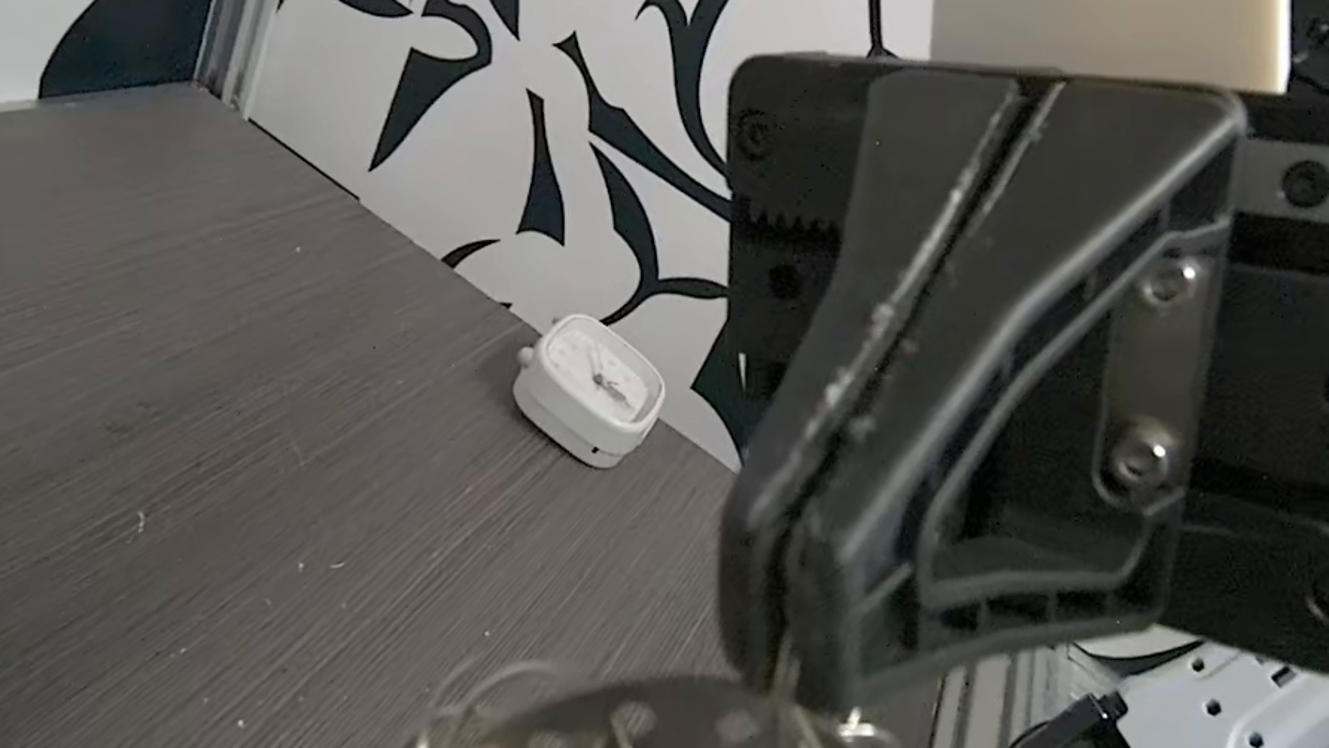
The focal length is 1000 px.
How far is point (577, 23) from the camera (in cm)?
76.0
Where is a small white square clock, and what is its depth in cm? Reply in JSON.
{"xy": [584, 388], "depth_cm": 65.8}
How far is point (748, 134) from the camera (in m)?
0.15
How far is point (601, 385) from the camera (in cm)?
67.1
